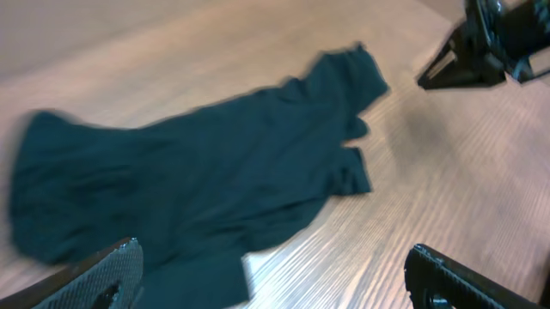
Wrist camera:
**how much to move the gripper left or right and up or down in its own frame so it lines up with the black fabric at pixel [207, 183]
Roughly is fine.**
9 cm left, 12 cm down.

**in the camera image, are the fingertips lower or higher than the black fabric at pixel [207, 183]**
Lower.

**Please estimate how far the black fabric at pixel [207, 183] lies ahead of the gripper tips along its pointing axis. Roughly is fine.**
About 23 cm.

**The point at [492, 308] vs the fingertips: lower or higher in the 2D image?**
Lower.

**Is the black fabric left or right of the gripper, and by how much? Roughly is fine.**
9 cm left.

